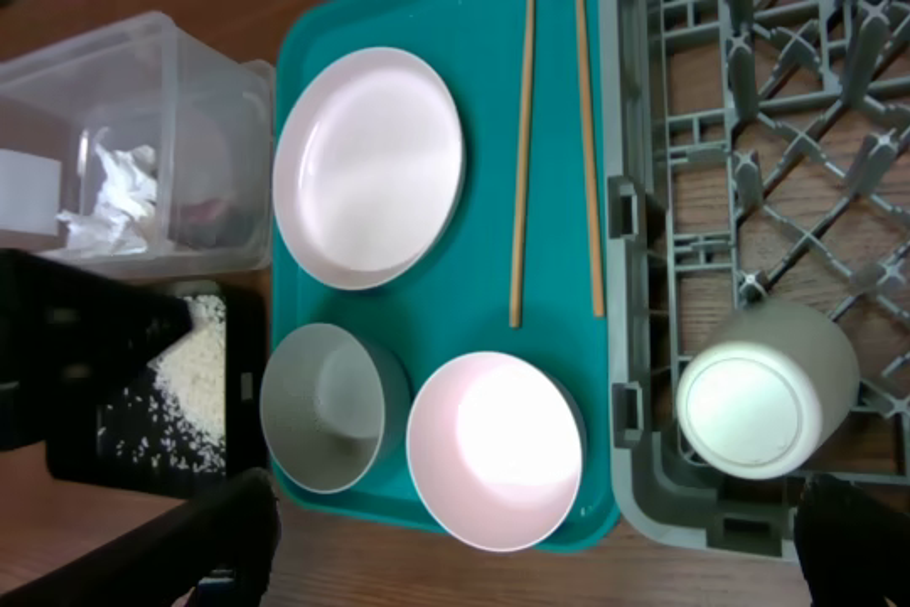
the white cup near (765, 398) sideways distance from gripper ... Right by 9 cm.
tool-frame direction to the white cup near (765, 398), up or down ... Down.
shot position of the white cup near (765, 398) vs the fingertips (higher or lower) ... Higher.
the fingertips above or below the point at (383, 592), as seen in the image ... Above.
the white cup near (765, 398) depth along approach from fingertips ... 10 cm.
